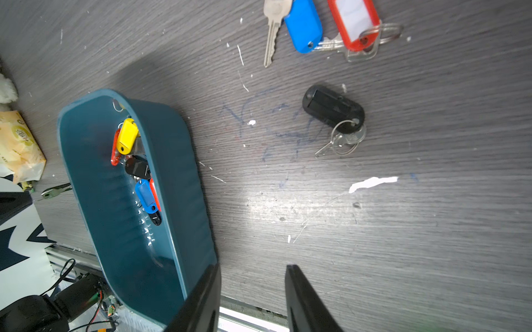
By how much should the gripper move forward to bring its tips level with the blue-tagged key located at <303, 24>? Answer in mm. 103 mm
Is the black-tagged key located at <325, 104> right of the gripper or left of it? right
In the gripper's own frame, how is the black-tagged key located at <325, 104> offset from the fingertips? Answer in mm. 52 mm right, 64 mm up and 88 mm forward
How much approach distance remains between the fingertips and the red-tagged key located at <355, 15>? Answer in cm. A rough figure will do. 9 cm
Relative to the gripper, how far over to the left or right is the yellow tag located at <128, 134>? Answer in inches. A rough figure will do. 7 in left
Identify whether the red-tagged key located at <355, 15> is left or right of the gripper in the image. right
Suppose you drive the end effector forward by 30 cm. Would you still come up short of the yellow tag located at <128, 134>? nope
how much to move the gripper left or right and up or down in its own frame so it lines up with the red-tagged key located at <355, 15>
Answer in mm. 63 mm right and 117 mm up
